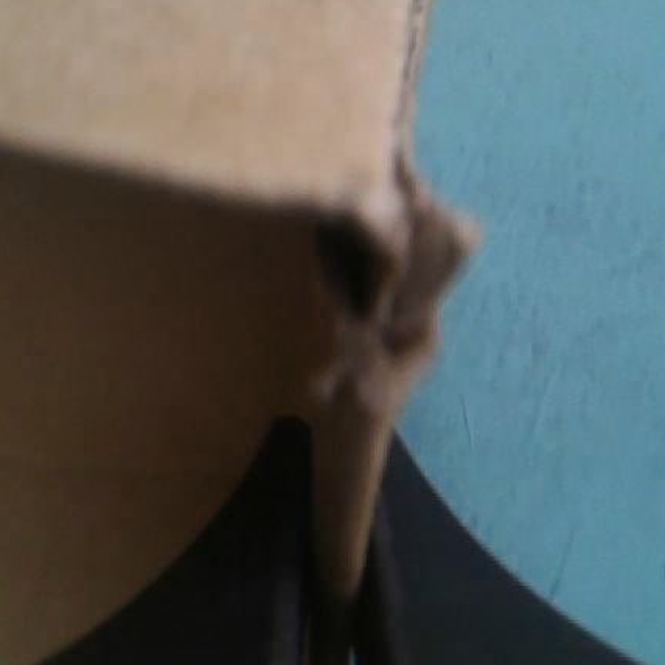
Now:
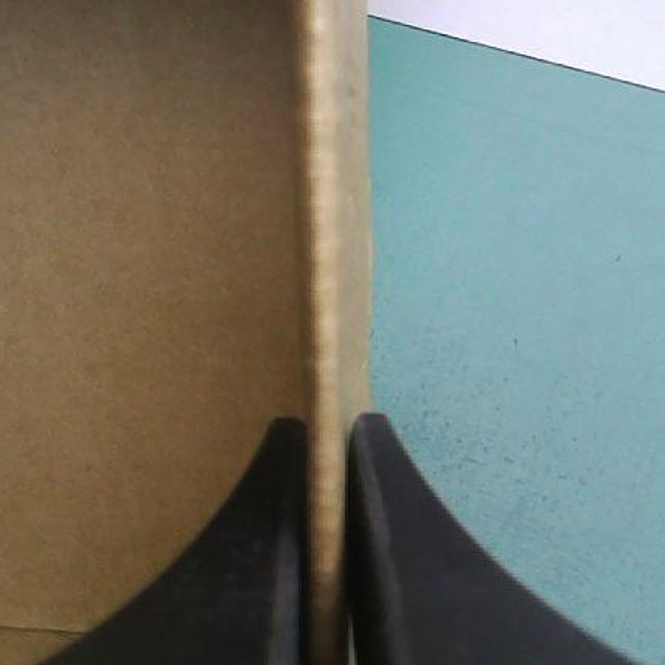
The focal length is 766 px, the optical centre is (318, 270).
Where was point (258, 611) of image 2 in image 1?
on the gripper
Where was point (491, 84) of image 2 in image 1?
out of view
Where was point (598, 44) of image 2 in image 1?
out of view
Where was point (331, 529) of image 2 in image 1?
moved
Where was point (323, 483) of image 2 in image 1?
moved
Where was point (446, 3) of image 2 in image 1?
out of view
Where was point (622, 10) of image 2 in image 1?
out of view
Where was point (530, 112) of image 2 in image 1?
out of view
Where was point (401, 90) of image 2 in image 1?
out of view
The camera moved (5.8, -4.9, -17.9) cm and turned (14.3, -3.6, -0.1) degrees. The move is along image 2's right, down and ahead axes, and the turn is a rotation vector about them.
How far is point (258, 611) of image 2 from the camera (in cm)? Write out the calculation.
Match in image 1: it moves with the camera, so can't triangulate
Depth by eye ≈ 6.9 cm
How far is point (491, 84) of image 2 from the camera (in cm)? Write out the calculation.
Match in image 1: out of view, so can't triangulate
Depth by eye ≈ 54.4 cm
